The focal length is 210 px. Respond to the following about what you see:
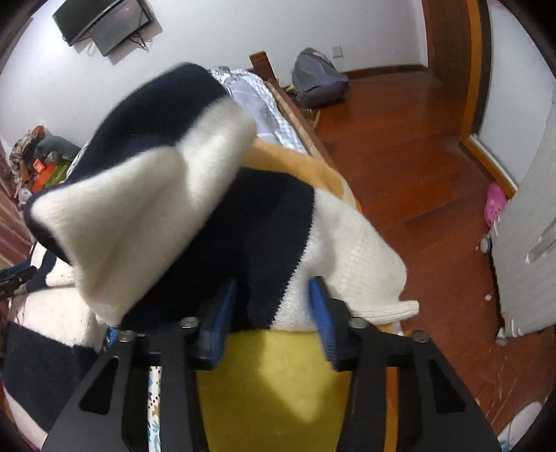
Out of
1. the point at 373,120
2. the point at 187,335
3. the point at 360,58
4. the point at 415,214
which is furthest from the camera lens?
the point at 360,58

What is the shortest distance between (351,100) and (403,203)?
2.703 ft

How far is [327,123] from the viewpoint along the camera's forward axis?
3.347ft

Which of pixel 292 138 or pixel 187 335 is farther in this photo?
pixel 292 138

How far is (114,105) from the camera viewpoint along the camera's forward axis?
41.02 inches

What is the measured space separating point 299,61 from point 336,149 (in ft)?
2.429

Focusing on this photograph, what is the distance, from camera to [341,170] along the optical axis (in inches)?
32.64

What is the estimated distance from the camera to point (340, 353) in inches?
2.41

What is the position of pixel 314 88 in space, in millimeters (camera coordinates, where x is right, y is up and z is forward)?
(238, 781, 976)

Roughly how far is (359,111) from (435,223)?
2.575ft

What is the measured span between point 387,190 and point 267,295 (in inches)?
30.94

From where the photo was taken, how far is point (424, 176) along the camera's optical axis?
2.286 ft

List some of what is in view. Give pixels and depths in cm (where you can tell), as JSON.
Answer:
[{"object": "pink shoe", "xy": [495, 203]}, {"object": "sweater", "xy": [278, 250]}, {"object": "grey backpack", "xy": [318, 80], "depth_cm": 95.7}, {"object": "yellow cloth", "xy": [271, 382]}]

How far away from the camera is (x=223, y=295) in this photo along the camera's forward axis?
8.8cm

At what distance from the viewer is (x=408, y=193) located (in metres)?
0.685

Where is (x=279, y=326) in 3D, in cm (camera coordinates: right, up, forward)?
(0.4, -4.6, 9.7)

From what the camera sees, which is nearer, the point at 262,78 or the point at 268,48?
the point at 262,78

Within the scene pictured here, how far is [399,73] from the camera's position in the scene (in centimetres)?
120.2
